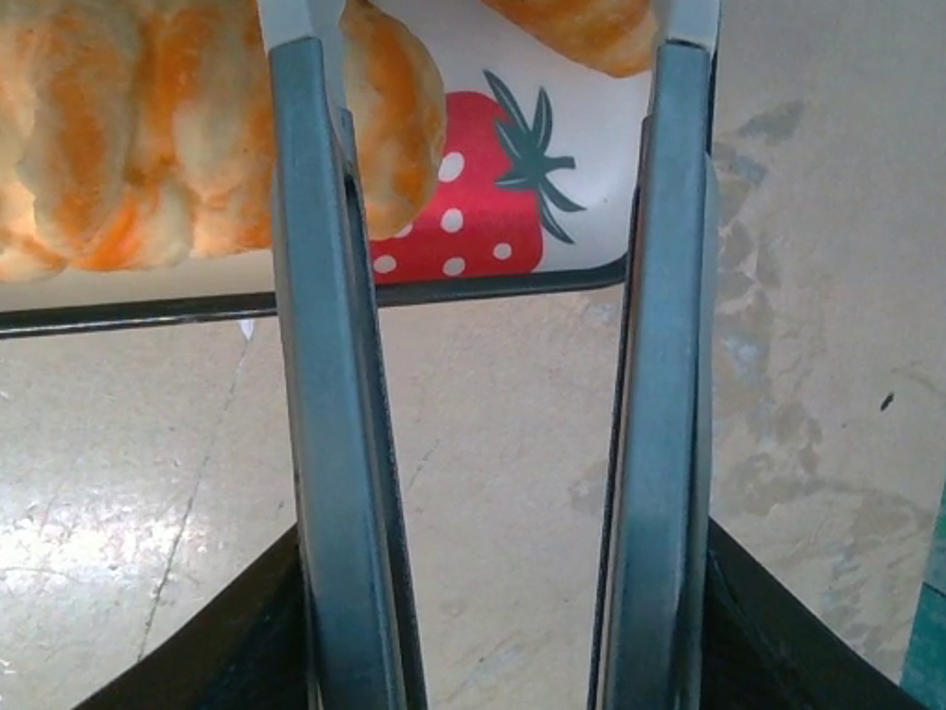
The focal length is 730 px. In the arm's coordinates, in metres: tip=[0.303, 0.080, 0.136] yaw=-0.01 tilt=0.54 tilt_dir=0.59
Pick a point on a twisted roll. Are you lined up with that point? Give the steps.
Twisted roll: at (105, 132)
Going straight down, the gripper lands at: (505, 543)
Gap right in the picture ~ -0.045 m
Gap up in the picture ~ 0.056 m
Picture right, in the arm's axes = (cos(yaw), sin(yaw)) = (cos(-0.01), sin(-0.01)) = (1.000, -0.010)
Picture up, in the arm's axes = (-sin(yaw), cos(yaw)) = (0.010, 1.000)
Move = gap right * picture right + gap up * picture up = -0.045 * (1.000, -0.010) + 0.056 * (0.010, 1.000) = (-0.044, 0.056) m
Target = tip + move = (0.303, 0.080) + (-0.044, 0.056) = (0.259, 0.136) m
Length of the move = sqrt((-0.044)**2 + 0.056**2) = 0.071 m
Lined up (within 0.02 m)? 0.071 >= 0.02, so no
